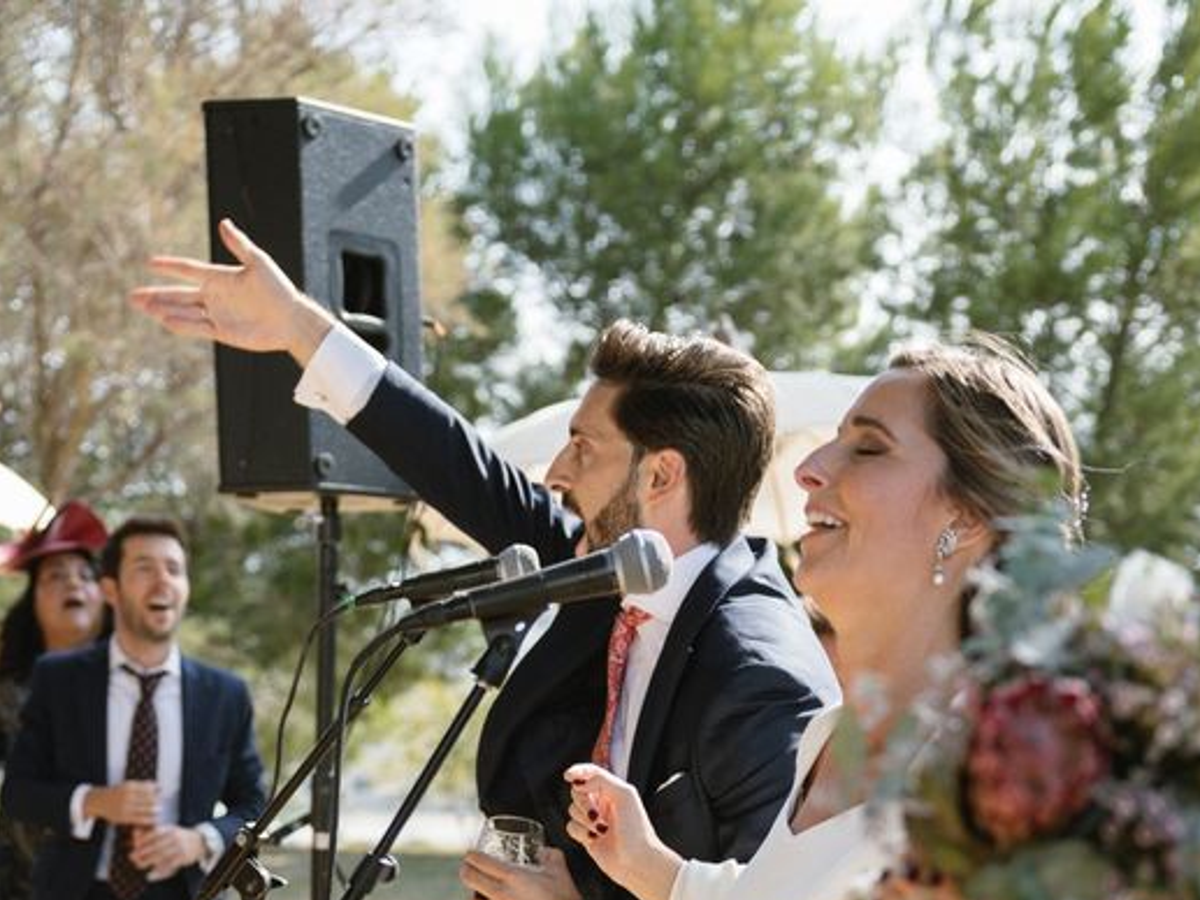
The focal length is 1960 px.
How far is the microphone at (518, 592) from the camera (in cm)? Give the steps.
Edges: (401, 620), (672, 565)
Physical span parallel to the image plane ≈ 37.6 cm
Span in the image = √((672 - 401)² + (620 - 565)²) = 277 px
Depth = focal length · physical span / span in the image = 1960 · 37.6 / 277 = 266.1 cm
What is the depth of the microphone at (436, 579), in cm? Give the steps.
Edges: (357, 607), (536, 553)
Physical span parallel to the image plane ≈ 27.9 cm
Span in the image = √((536 - 357)² + (607 - 553)²) = 187 px
Depth = focal length · physical span / span in the image = 1960 · 27.9 / 187 = 292.4 cm
